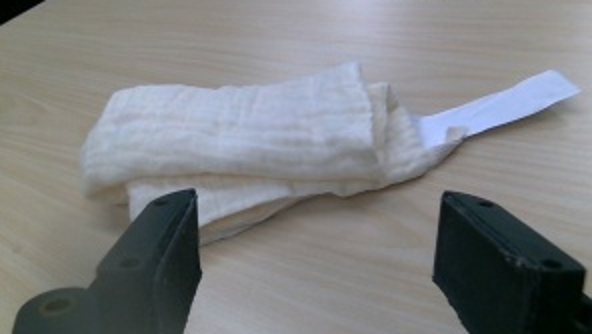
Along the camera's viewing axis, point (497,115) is 9.8 inches out.
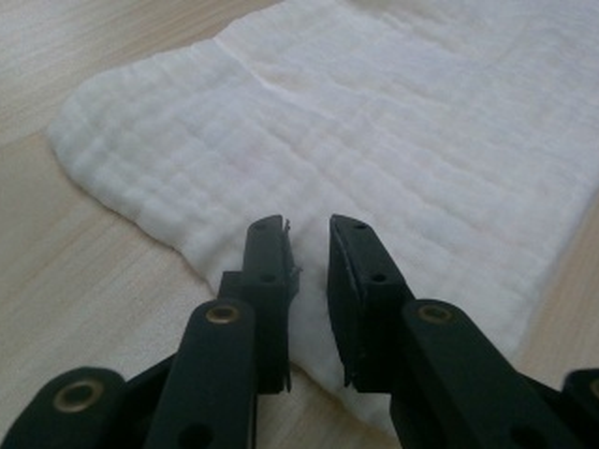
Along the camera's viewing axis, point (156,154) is 4.4 inches out.
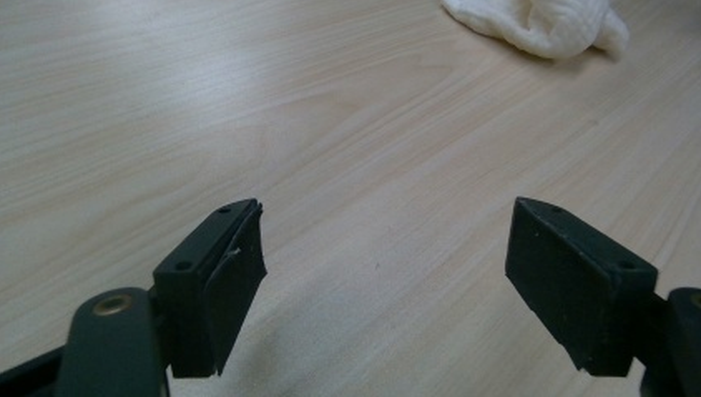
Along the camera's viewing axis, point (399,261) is 5.9 inches out.
